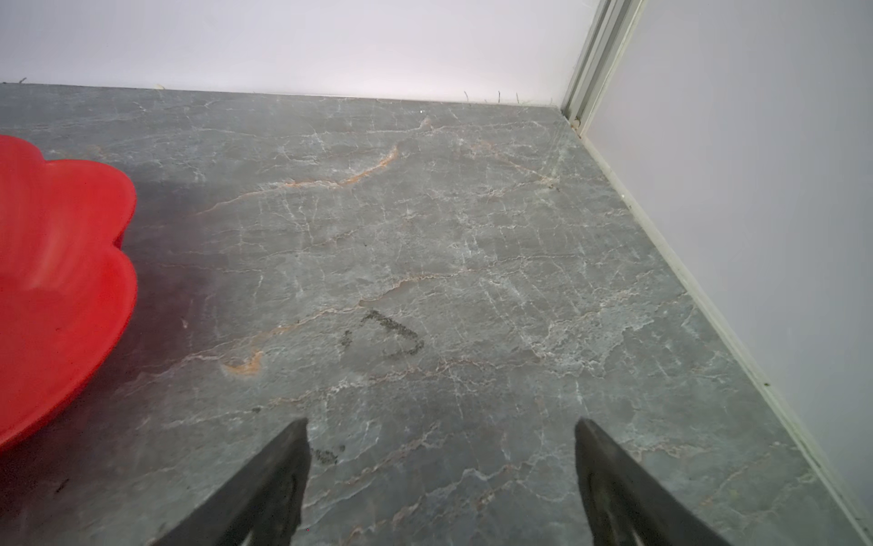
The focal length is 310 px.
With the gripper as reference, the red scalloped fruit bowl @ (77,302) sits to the left.
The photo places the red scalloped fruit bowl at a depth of 158 millimetres.
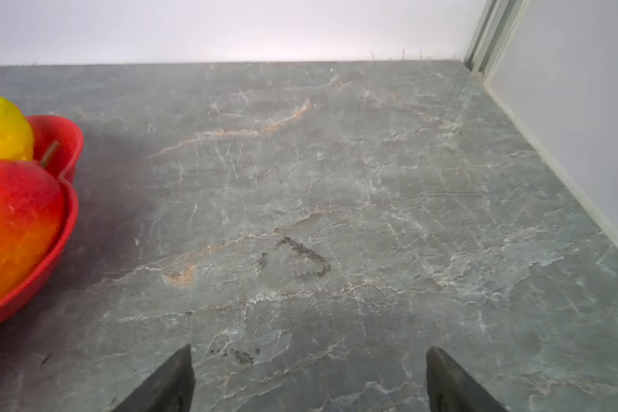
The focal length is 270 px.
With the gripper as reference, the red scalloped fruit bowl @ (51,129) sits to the left.
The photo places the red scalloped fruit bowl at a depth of 197 millimetres.
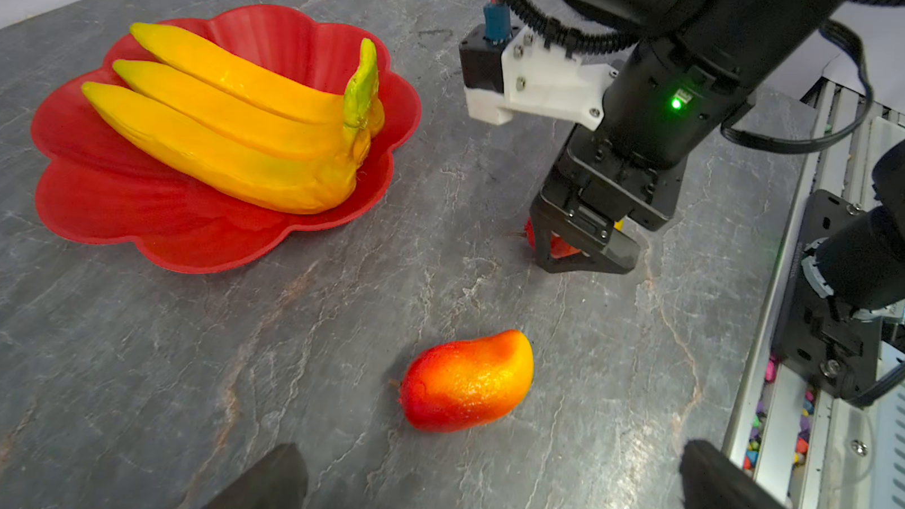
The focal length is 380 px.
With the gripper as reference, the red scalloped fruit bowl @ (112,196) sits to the left.
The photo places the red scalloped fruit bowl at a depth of 256 millimetres.
